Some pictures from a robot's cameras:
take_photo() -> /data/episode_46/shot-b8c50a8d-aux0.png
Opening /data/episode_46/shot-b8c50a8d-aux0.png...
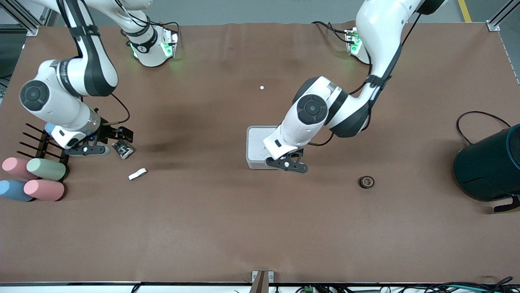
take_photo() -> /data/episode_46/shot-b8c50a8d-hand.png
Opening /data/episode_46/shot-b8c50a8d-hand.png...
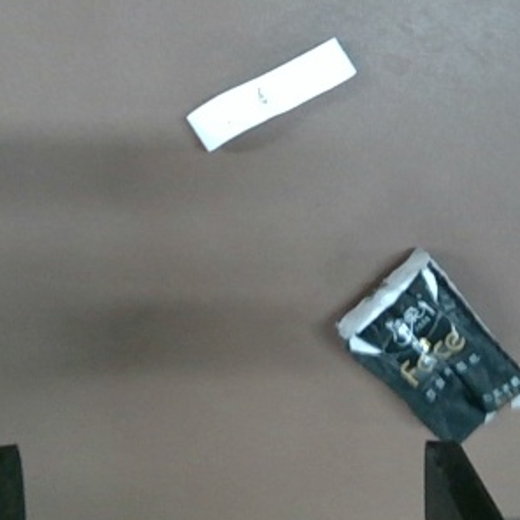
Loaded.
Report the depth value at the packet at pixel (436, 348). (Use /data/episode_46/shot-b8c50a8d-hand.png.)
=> 28.1 cm
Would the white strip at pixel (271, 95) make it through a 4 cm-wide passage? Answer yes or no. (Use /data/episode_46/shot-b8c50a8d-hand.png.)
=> yes
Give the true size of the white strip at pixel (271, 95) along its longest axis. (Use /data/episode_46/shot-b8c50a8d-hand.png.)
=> 7.3 cm
